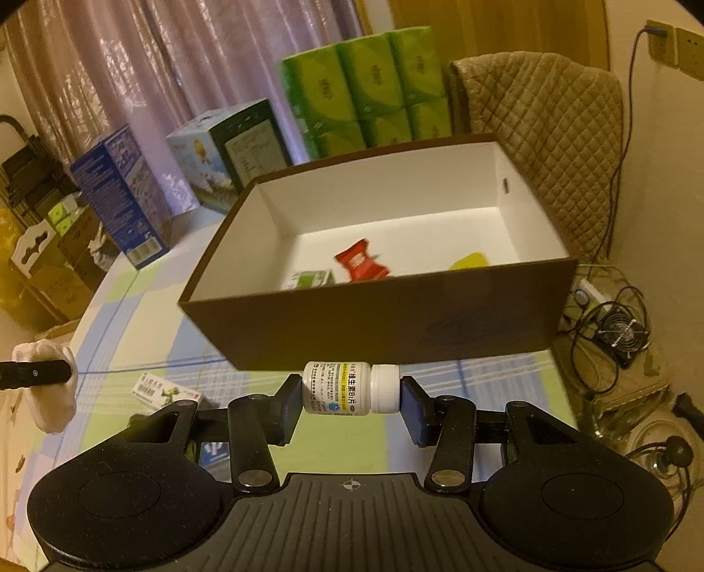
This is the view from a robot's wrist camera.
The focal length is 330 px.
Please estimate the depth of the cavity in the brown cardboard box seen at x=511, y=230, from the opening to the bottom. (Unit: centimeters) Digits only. 11.5
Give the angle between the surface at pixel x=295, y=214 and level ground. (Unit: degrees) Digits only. 89
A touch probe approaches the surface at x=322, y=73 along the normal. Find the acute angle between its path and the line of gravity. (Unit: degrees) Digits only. 87
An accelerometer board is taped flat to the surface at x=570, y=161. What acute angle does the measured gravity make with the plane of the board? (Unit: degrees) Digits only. 9
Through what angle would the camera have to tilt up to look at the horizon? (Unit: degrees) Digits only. 43
